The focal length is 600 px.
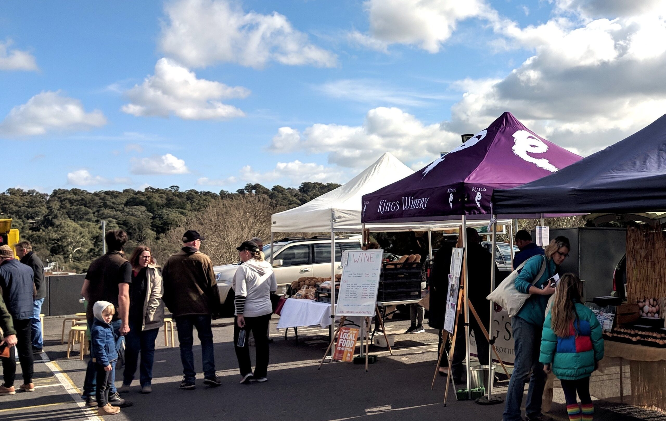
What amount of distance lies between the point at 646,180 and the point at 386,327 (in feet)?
27.1

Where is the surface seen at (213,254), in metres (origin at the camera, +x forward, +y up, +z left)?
(25.91, -1.90, 5.18)

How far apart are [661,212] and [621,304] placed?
11.8 feet

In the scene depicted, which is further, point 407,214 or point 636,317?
point 407,214

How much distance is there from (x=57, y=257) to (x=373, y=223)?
35.8 m

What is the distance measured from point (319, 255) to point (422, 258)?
539 cm

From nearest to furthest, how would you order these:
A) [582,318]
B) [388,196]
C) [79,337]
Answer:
[582,318], [388,196], [79,337]

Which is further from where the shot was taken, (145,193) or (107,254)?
(145,193)

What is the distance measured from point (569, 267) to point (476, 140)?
1964 millimetres

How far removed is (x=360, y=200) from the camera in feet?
33.1

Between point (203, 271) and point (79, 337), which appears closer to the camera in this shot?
point (203, 271)

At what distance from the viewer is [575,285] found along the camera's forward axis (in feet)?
15.7

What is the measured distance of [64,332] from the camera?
1257 cm

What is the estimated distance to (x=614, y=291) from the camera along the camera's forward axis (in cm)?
658

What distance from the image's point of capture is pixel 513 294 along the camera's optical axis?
5.41 metres

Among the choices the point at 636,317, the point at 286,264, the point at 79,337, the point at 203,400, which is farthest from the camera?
the point at 286,264

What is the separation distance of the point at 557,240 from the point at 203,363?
4414 mm

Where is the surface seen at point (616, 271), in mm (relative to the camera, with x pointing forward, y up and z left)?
(6676, -676, -3163)

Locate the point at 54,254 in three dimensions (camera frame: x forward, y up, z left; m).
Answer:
(40.09, -2.92, 18.70)

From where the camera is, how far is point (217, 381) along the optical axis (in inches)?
293

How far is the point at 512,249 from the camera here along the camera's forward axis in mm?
10773

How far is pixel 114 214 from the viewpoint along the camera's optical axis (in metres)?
47.5

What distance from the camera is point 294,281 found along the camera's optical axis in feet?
44.2
